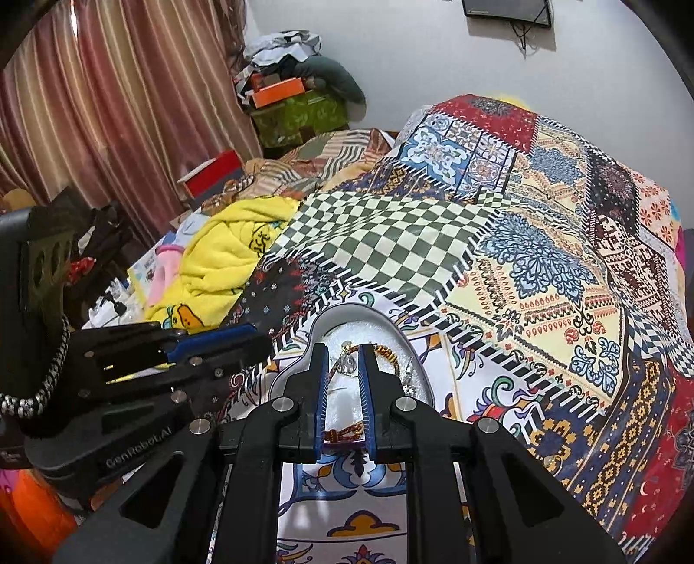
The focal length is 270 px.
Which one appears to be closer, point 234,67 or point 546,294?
point 546,294

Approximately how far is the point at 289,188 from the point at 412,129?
1.323ft

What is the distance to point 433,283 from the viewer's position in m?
0.214

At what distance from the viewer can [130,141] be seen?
1.047 m

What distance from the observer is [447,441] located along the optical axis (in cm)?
6.1

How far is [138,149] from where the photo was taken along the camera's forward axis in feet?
3.617

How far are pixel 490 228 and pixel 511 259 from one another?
49 millimetres

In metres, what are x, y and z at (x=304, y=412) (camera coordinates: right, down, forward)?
(-0.011, 0.040, 0.078)

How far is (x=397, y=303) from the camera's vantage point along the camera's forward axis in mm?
215

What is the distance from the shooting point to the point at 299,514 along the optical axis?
0.124 metres

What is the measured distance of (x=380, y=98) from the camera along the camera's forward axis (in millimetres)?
1295

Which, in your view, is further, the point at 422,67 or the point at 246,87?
the point at 246,87

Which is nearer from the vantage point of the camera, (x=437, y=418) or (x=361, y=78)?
(x=437, y=418)

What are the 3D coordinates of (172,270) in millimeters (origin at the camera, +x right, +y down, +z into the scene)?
(-390, -38, 544)

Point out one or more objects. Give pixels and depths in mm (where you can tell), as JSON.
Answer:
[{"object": "heart-shaped jewelry tray", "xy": [393, 323]}, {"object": "patchwork bedspread", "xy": [538, 269], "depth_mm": 182}]

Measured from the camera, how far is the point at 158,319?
1.294 feet

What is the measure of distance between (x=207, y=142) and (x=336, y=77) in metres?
0.904

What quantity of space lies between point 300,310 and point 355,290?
56mm
